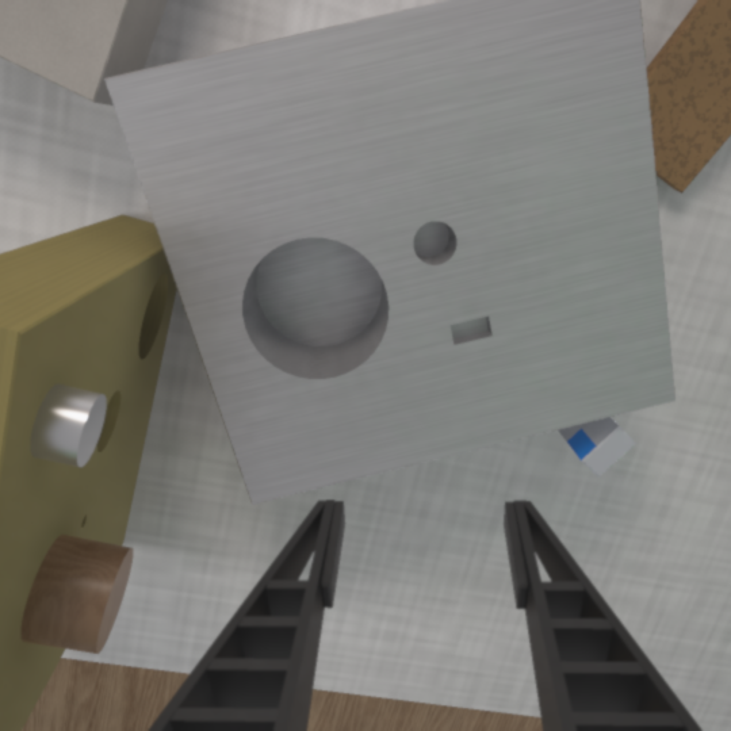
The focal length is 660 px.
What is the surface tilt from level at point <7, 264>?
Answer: 90°
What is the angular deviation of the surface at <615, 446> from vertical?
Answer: 90°
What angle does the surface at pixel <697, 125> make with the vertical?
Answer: 82°
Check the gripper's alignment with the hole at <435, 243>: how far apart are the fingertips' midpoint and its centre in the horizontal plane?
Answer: 3.7 cm
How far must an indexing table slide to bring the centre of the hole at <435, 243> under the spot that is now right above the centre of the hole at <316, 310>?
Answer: 4.7 cm
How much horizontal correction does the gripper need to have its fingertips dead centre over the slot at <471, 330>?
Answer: 3.1 cm
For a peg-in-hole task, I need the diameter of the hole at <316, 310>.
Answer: 5.0 cm
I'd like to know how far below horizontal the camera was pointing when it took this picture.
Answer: 71°
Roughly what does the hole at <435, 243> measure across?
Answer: 1.5 cm
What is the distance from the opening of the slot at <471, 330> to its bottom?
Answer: 0.7 cm
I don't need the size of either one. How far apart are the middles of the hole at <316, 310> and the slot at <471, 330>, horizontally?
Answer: 5.5 cm
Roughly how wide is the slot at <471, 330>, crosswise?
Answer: 0.8 cm
